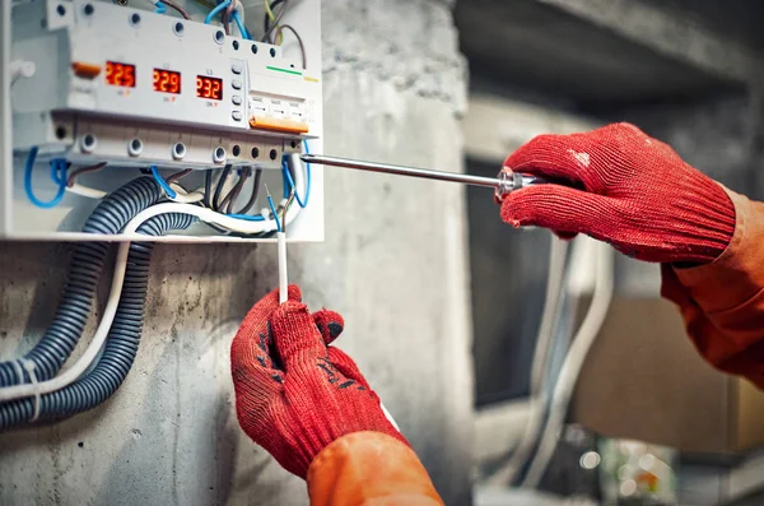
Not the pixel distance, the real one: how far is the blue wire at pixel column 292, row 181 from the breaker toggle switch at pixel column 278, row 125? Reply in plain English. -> Somewhere around 75 millimeters.
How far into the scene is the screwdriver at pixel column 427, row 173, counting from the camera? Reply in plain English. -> About 886 millimeters from the camera.
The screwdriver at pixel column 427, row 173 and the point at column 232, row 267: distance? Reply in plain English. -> Roughly 185 millimeters in a straight line.
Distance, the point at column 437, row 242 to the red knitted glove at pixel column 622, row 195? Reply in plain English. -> That's roughly 250 millimeters.
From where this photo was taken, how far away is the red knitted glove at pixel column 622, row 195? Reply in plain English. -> It's about 928 millimeters away.
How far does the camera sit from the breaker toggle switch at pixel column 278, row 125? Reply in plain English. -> The breaker toggle switch at pixel column 278, row 125 sits about 851 millimeters away.
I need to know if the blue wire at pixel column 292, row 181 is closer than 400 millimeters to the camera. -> no
